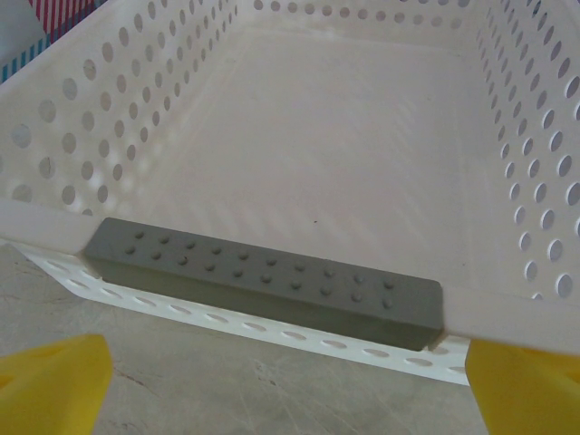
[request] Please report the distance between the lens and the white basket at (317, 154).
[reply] approx. 0.21m
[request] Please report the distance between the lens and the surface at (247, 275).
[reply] approx. 0.08m
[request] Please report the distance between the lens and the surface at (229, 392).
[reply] approx. 0.14m
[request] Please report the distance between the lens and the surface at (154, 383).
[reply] approx. 0.14m
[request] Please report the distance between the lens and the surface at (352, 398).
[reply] approx. 0.14m
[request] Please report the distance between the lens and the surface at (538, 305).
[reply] approx. 0.07m
